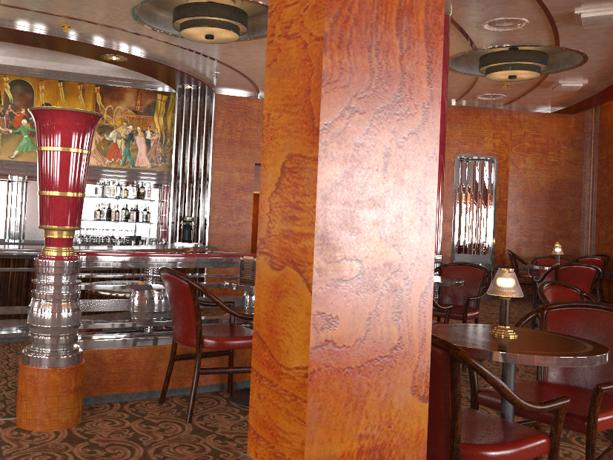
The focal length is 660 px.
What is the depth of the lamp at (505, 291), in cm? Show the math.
Endpoints: (508, 268), (498, 337)
Actual size ≈ 26.4 cm
Size in pixels = √((508 − 498)² + (337 − 268)²) = 70 px
Distance from the camera = focal length × actual size ÷ size in pixels = 660 × 26.4 ÷ 70 = 248.9 cm
